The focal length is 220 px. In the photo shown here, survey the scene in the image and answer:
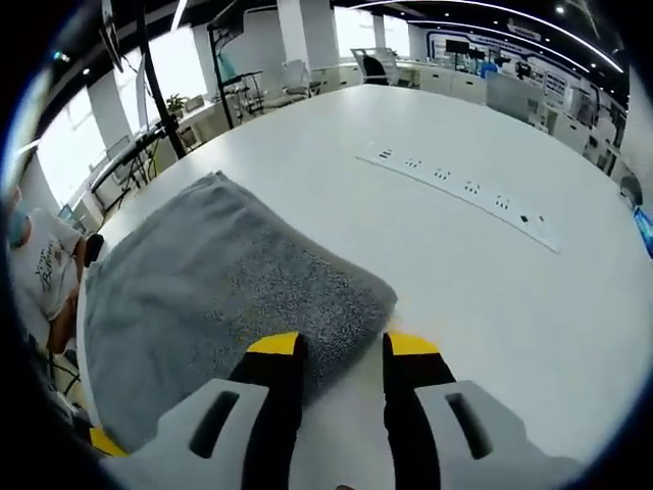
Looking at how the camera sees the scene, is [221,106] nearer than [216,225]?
No

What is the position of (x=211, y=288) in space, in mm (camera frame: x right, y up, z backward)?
(-111, -45, -162)

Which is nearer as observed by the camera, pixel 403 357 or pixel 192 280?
pixel 403 357

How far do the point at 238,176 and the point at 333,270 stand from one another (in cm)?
23.4

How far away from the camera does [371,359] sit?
11.4 centimetres

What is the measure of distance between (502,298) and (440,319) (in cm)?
5.8

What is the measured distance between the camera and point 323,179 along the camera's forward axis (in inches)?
9.96

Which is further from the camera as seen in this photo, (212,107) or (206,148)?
(212,107)

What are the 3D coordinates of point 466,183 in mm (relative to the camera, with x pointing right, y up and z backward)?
(157, 65, -221)

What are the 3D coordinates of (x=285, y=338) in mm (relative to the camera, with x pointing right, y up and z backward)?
(-25, -49, -94)

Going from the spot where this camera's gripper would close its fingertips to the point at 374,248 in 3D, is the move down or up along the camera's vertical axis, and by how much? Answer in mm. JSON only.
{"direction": "up", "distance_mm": 46}

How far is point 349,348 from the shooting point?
117mm

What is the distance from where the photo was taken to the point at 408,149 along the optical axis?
0.287m

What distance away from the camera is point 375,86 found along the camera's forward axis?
726 mm

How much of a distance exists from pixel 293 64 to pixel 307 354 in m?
3.484

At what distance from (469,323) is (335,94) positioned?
0.776m

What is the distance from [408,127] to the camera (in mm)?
351

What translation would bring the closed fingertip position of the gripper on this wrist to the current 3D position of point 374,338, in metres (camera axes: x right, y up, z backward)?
(0.012, -0.008, 0.005)

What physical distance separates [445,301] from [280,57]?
5000 millimetres

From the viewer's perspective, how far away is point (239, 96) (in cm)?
159.4

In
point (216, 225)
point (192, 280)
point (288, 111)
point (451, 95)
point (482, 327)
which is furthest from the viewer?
point (451, 95)

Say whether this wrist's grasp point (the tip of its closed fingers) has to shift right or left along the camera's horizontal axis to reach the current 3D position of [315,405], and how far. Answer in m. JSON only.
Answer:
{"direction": "left", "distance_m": 0.024}

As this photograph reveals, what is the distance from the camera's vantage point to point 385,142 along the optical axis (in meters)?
0.309

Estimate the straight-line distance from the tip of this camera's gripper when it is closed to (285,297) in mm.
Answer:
54

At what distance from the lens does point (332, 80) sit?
3.037m

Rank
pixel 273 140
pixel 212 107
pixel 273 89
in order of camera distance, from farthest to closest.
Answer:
pixel 273 89
pixel 212 107
pixel 273 140

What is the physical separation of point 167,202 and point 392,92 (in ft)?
2.419
